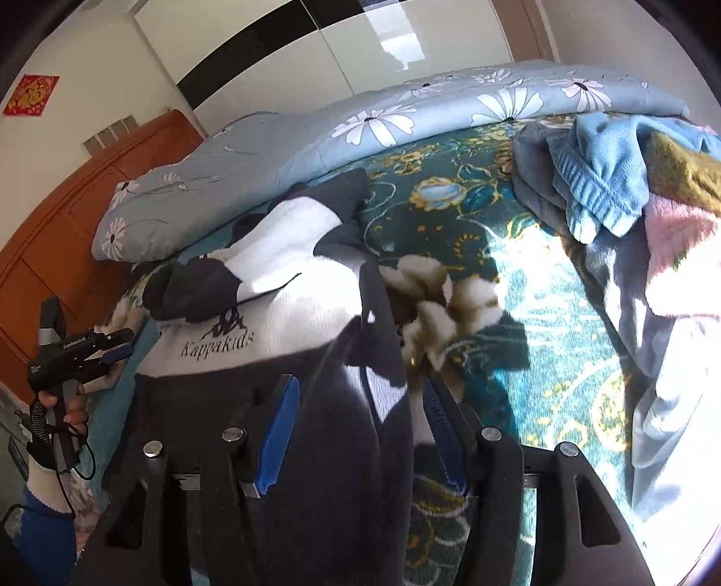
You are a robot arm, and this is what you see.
**In terms of depth, which comes first from the camera: the surface at (199, 98) or the surface at (240, 140)? Reply in plain English.**
It's the surface at (240, 140).

**The surface at (427, 211) or the surface at (537, 300): which one is nearer the camera? Reply in plain English.**
Looks like the surface at (537, 300).

**the depth at the surface at (237, 125)? Reply in plain English.**
1.178 m, roughly.

**farther from camera: the surface at (403, 523) or the surface at (555, 359)? Reply in plain English.**
The surface at (555, 359) is the more distant one.

**how far apart the surface at (537, 300) and the surface at (237, 125)
Reply in plain English.**
approx 1.559 m

